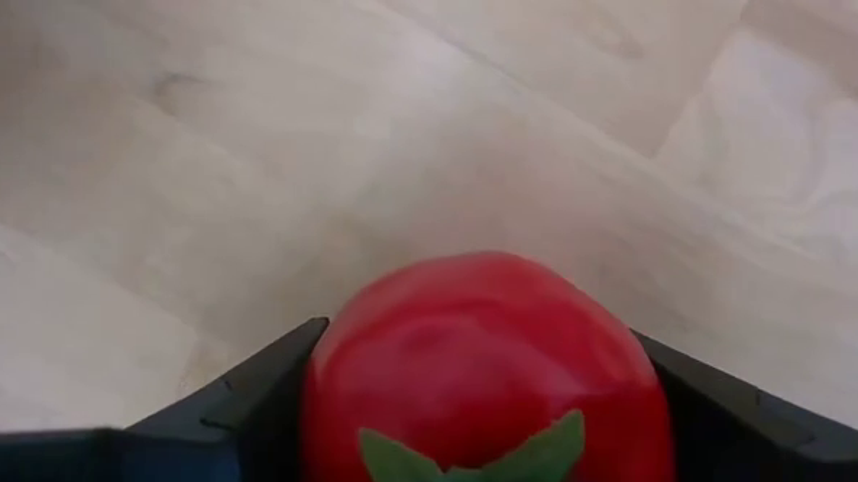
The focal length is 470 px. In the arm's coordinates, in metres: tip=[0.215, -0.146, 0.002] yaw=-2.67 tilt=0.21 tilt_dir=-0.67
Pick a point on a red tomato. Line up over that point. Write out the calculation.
Red tomato: pixel (486, 384)
Going straight down, the gripper lands at: (482, 341)
Error right in the picture ≈ 0.000 m
Error up in the picture ≈ 0.008 m (measured parallel to the ground, though from here the point appears below the landing spot)
Picture right, in the arm's axes = (cos(yaw), sin(yaw)) = (cos(-2.67), sin(-2.67)) = (-0.891, -0.454)
Picture up, in the arm's axes = (-sin(yaw), cos(yaw)) = (0.454, -0.891)
Move = error right * picture right + error up * picture up = 0.000 * (-0.891, -0.454) + 0.008 * (0.454, -0.891) = (0.004, -0.007) m
New position = tip + move = (0.215, -0.146) + (0.004, -0.007) = (0.219, -0.153) m
Length of the move = sqrt(0.004^2 + (-0.007)^2) = 0.008 m
Already lined up (within 0.02 m)? 0.008 < 0.02, so yes
